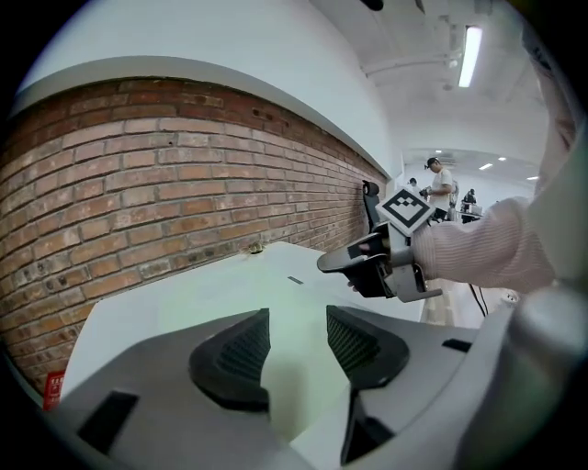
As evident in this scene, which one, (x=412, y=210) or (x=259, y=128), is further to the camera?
(x=259, y=128)

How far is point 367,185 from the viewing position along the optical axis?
1.304m

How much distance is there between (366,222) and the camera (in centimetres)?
178.9

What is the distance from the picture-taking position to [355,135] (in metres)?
0.925

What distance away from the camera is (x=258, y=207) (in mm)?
596

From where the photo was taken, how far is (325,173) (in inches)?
36.76

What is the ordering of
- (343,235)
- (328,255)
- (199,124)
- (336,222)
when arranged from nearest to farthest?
1. (328,255)
2. (199,124)
3. (336,222)
4. (343,235)

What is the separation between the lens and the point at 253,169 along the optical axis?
0.544 metres

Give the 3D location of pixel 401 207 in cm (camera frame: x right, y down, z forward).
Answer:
(14.7, -4.1, 16.3)

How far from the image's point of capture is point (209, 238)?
1.519 ft

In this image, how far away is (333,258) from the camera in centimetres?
21.1

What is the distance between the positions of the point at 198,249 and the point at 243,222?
20.5 centimetres

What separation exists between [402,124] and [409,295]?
12.474 feet

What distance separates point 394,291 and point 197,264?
0.567 m

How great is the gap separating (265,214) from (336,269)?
0.494m

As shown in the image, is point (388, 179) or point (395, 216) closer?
point (395, 216)

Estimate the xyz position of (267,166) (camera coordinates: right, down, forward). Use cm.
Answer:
(-13.1, -32.3, 59.5)
